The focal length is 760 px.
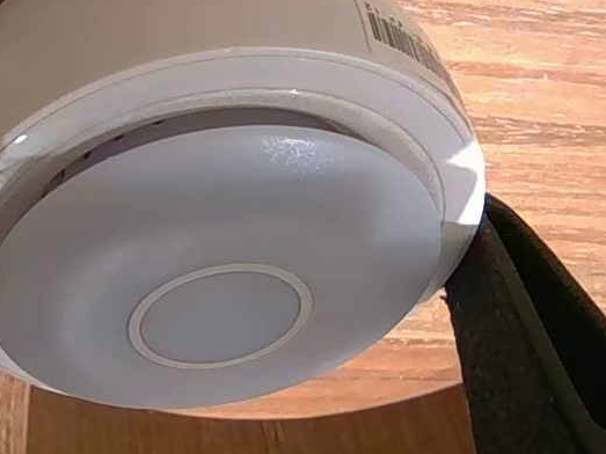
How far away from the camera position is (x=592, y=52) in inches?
7.34

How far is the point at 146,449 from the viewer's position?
1.230 ft

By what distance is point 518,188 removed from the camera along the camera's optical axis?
0.207m

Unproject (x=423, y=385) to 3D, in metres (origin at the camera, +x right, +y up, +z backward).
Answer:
(0.064, -0.087, -0.445)

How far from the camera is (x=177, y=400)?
13.8cm

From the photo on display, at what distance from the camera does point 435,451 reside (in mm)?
428

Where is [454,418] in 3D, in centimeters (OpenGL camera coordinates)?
(7.9, -10.4, -44.2)

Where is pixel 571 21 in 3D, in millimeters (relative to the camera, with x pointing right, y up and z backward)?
(56, 44, -180)

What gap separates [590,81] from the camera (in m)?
0.192

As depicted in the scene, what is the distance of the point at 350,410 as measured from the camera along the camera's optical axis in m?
0.441

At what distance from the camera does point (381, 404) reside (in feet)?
1.464

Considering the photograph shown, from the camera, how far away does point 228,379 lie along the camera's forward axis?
0.137 meters
